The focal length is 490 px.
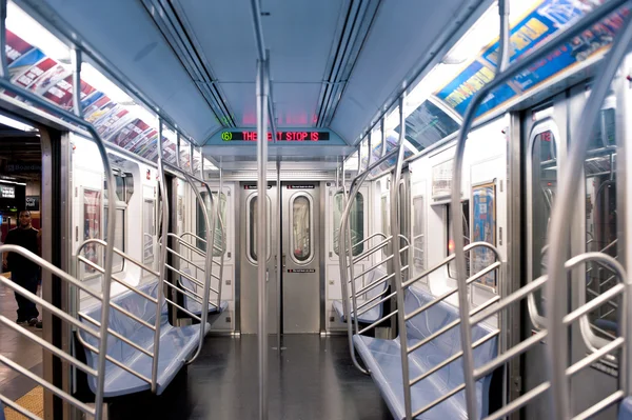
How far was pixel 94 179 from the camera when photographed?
414 centimetres

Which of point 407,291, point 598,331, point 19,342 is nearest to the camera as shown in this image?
point 598,331

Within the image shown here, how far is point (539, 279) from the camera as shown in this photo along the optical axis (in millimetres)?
1913

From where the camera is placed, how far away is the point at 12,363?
236 cm

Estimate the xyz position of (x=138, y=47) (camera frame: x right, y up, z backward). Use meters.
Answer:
(-0.99, 0.91, -2.73)

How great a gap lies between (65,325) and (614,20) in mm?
3699

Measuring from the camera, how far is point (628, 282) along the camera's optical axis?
2.03 meters

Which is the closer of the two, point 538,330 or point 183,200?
point 538,330

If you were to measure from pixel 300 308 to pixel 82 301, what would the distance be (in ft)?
14.4

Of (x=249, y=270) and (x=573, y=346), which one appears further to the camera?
(x=249, y=270)

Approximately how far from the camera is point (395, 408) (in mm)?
3051

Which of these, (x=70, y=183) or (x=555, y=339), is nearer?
(x=555, y=339)

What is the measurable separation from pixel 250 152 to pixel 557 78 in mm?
3273

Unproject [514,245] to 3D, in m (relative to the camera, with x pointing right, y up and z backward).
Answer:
(1.21, -0.22, -2.97)

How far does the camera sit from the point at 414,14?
2301 millimetres

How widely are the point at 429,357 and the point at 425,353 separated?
0.45 feet

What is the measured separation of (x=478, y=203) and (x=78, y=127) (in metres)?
3.04

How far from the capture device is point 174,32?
2646mm

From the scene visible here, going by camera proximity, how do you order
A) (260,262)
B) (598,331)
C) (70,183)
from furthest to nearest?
(70,183) > (598,331) > (260,262)

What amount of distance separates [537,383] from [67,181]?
132 inches

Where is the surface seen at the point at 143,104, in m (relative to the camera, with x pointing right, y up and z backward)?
(-1.27, 0.78, -3.59)

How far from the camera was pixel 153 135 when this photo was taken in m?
5.42

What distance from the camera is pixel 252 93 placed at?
12.6 ft
